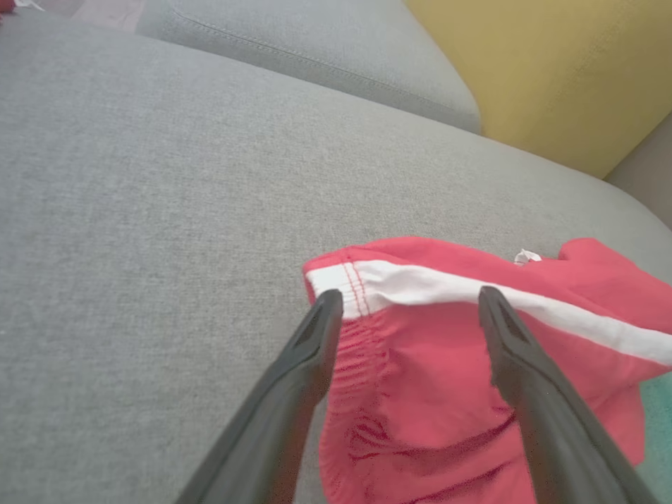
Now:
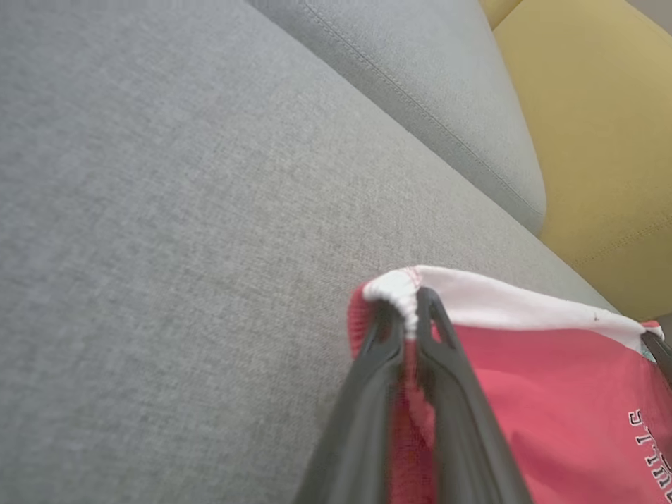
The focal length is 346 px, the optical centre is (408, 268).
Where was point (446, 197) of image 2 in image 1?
[352, 114]
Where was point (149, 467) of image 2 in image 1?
[202, 254]
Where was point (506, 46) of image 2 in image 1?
out of view
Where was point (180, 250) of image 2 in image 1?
[178, 172]
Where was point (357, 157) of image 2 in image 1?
[269, 106]
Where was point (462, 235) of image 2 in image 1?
[371, 133]
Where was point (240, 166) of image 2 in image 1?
[193, 128]
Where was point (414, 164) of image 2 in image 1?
[319, 100]
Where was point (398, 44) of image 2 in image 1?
[286, 22]
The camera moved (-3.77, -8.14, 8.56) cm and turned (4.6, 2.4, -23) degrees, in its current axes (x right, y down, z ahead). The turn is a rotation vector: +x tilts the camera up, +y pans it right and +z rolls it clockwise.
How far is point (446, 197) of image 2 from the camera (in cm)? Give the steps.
Match in image 1: (352, 114)
Lens distortion: small
Corrected for the turn = (352, 114) rotated by (-4.6, -2.4, 23) degrees = (397, 133)
Shift in y = 133 - 197 = -64 px
Pixels from centre = 133 - 268 = -135 px
Depth = (focal length · move down - pixels from centre · move ahead) / shift = (346 · (-8.14) - (-135) · 8.56) / (-64) = (-2816.44 - (-1155.6)) / (-64) = -1660.84 / (-64) = 26.0 cm
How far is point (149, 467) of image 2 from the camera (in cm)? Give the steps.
Match in image 1: (202, 254)
Lens distortion: too large to triangulate
Depth ≈ 7.9 cm
